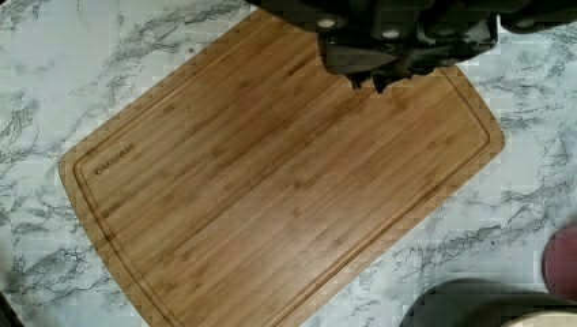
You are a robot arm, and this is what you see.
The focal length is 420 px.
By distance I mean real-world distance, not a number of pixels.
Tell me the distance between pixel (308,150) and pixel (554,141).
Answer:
27.3 centimetres.
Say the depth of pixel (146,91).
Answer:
47.5 centimetres.
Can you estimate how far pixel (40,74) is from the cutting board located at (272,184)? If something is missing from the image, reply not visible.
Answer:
30.1 centimetres.
